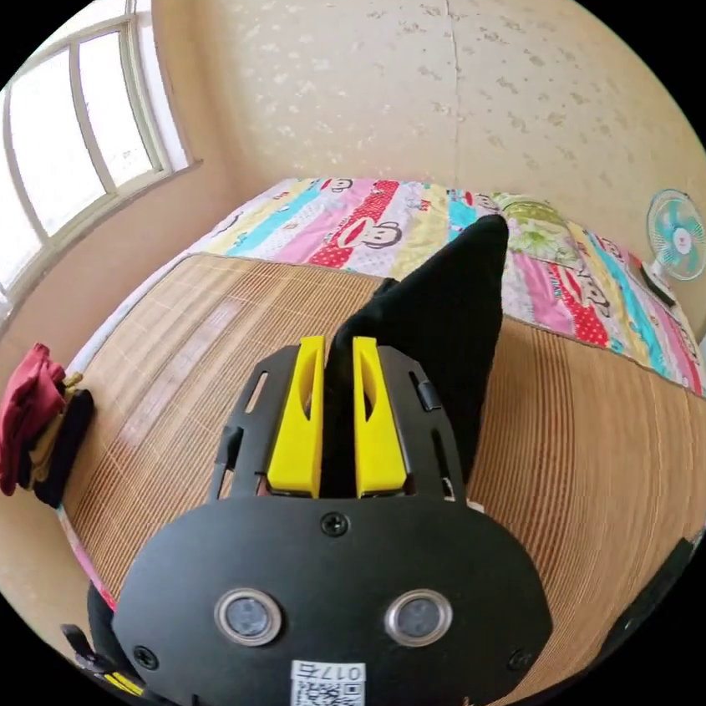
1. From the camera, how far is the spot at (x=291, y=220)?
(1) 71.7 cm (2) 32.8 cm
1
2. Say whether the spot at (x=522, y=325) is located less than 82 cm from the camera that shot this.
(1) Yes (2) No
1
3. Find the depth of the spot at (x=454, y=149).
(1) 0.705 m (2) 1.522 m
1
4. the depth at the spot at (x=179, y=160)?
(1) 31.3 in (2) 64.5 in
1
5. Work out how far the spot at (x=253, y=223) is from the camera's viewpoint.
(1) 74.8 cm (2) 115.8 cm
1
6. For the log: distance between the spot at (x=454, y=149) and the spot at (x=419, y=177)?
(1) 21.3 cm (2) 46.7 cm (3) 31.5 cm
1
